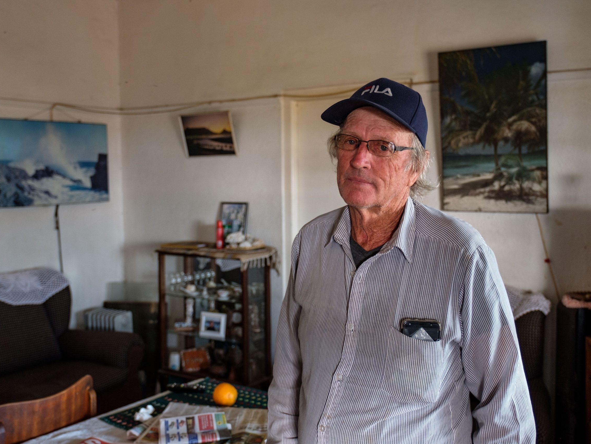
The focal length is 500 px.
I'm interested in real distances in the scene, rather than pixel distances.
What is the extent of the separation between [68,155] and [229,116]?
139cm

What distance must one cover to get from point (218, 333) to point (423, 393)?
8.60 feet

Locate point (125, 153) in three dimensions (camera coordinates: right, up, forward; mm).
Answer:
(-1540, 623, 4561)

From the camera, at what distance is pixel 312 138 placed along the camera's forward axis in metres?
3.67

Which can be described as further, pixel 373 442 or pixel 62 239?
pixel 62 239

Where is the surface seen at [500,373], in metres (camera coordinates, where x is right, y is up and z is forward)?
(0.47, -0.35, 1.14)

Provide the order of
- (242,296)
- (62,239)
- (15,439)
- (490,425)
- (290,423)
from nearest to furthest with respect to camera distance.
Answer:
(490,425) < (290,423) < (15,439) < (242,296) < (62,239)

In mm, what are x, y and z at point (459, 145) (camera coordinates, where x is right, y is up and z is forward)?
(1016, 473, 3068)

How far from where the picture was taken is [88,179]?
4.27 m

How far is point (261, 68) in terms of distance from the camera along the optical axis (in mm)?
3803

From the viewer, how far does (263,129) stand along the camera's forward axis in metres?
3.79

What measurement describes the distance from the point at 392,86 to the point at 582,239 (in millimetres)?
2147

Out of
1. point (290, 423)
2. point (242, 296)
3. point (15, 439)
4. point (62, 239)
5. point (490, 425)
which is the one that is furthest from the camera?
point (62, 239)

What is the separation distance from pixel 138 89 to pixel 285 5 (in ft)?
5.21

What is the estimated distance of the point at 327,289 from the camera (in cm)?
137

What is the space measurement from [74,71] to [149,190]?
1.14 metres

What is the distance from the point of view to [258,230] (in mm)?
3864

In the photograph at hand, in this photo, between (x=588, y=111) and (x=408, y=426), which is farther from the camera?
(x=588, y=111)

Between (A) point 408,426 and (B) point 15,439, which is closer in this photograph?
(A) point 408,426

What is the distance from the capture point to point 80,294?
428 cm

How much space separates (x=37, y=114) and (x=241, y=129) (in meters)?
1.59

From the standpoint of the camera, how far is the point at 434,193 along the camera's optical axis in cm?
322

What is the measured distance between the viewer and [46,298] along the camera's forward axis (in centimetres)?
369
